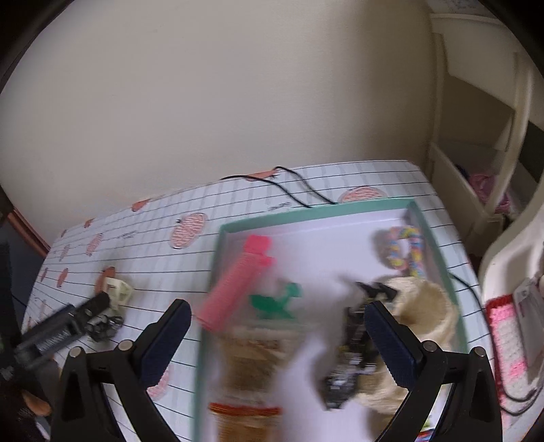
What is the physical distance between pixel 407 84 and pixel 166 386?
1.864 feet

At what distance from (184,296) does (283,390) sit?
6.23 inches

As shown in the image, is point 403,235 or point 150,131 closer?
point 403,235

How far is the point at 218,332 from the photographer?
0.157 metres

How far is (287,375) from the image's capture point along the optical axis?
154 millimetres

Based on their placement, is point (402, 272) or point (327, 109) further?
point (327, 109)

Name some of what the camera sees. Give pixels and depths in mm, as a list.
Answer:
- green-rimmed tray [429, 235]: 170 mm

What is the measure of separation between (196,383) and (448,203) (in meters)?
0.475

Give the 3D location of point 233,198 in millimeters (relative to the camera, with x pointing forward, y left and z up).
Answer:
(323, 67, 66)

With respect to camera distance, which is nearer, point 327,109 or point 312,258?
point 312,258

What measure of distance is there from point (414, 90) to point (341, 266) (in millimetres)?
353

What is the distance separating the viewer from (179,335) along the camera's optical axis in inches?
3.43

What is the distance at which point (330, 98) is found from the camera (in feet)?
0.968

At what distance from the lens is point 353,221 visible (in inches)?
9.01

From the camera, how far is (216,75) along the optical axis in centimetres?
27.0

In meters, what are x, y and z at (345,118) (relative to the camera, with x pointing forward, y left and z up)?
(0.321, -0.128, 0.222)

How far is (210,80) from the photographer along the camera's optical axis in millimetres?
277

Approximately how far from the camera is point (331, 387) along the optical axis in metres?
0.118
